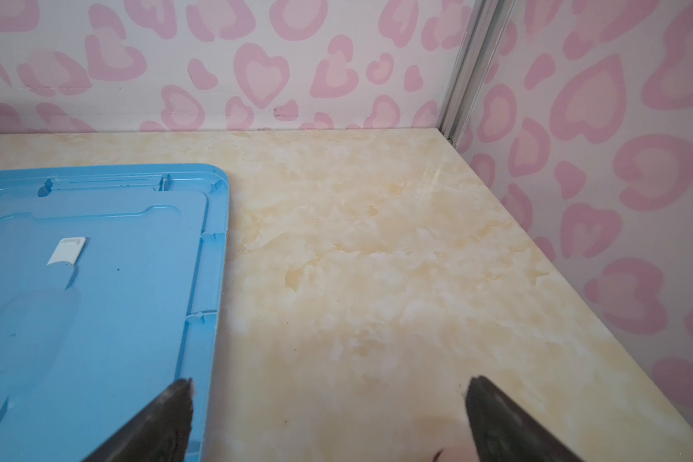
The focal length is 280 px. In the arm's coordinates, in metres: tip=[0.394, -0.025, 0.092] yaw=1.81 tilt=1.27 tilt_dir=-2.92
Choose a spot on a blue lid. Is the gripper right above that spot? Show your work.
Blue lid: pixel (62, 343)
Spot straight below the gripper: (319, 450)
Offset right in the picture: about -0.163 m
Offset up in the picture: about 0.051 m
Picture right, in the arm's axes = (cos(yaw), sin(yaw)) = (cos(1.81), sin(1.81)) = (-0.237, 0.972)
Picture up, in the arm's axes = (-sin(yaw), cos(yaw)) = (-0.972, -0.237)
Move = offset right * picture right + offset up * picture up = -0.163 * (-0.237, 0.972) + 0.051 * (-0.972, -0.237) = (-0.011, -0.171) m
Target = tip + move = (0.394, -0.025) + (-0.011, -0.171) = (0.383, -0.196) m
Distance to move = sqrt((-0.011)^2 + (-0.171)^2) = 0.171 m
Lined up (within 0.02 m)? 0.171 >= 0.02, so no
